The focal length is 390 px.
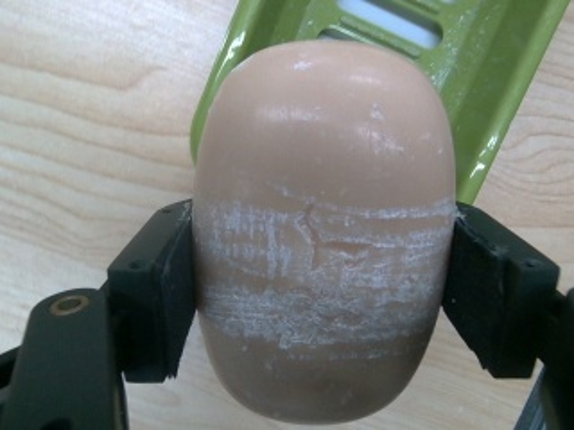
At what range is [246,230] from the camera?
0.073m

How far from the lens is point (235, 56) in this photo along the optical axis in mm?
123

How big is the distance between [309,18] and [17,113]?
11.8cm

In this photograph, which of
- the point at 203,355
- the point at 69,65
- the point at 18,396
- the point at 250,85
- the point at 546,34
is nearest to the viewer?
the point at 18,396

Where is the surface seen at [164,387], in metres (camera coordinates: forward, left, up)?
(0.171, 0.054, -0.076)

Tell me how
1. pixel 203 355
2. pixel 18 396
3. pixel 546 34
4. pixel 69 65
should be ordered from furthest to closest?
pixel 203 355
pixel 69 65
pixel 546 34
pixel 18 396

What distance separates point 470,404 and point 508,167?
3.99 inches

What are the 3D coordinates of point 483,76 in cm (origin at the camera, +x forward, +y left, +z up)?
(13.5, -6.9, 4.9)

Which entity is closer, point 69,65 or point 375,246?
point 375,246

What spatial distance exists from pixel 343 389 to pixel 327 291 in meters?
0.022

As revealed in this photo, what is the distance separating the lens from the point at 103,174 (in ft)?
0.515

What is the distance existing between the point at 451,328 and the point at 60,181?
0.566 ft

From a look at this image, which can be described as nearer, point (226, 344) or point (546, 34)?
point (226, 344)

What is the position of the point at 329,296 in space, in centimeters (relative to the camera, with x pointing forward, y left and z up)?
(7.4, -0.8, -1.6)

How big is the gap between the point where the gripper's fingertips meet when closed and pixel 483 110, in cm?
7.0

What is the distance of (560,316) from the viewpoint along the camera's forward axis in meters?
0.066

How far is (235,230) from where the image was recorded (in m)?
0.074

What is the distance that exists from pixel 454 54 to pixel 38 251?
0.183m

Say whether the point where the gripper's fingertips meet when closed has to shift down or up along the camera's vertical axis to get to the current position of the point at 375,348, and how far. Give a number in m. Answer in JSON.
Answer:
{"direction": "down", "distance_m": 0.021}

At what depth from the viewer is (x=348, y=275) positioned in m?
0.074

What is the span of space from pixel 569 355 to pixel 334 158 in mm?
50

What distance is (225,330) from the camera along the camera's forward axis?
0.265 feet

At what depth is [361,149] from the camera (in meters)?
0.067

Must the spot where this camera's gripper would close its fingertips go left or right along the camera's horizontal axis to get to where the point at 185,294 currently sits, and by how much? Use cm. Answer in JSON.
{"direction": "left", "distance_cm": 3.1}

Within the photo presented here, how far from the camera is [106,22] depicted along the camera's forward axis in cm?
14.6

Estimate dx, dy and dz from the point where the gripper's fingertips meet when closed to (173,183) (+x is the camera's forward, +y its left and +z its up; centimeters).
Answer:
(4.6, 5.6, 1.9)
